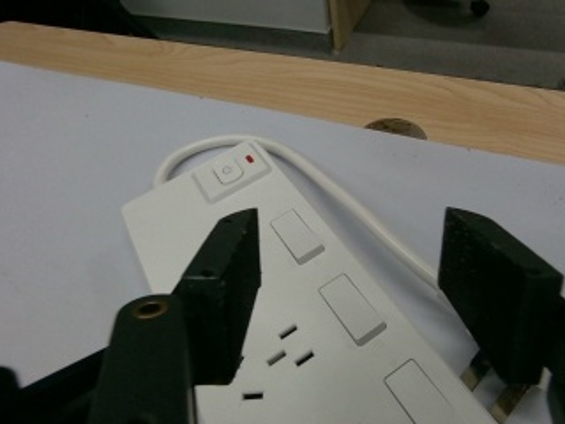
Give the depth of point x=76, y=193 relative to the camera.
(A) 0.1 m (B) 0.3 m (C) 0.2 m
=> B
Can you tell how far point x=389, y=55 is from the camera?
(A) 6.2 m (B) 1.4 m (C) 2.9 m
=> B
Does point x=444, y=135 appear closer to the camera than point x=479, y=48 in this picture?
(A) No (B) Yes
=> B
Report the point-to-point distance between point x=444, y=135 and point x=246, y=27.
(A) 2.2 m (B) 1.5 m
=> B
Point x=394, y=64 is how far from the camera?
(A) 2.8 m (B) 1.3 m
=> B
Range to point x=454, y=90?
(A) 0.3 m (B) 0.6 m
=> A
i need the depth for point x=246, y=27
(A) 7.2 m (B) 1.6 m (C) 3.4 m
=> B
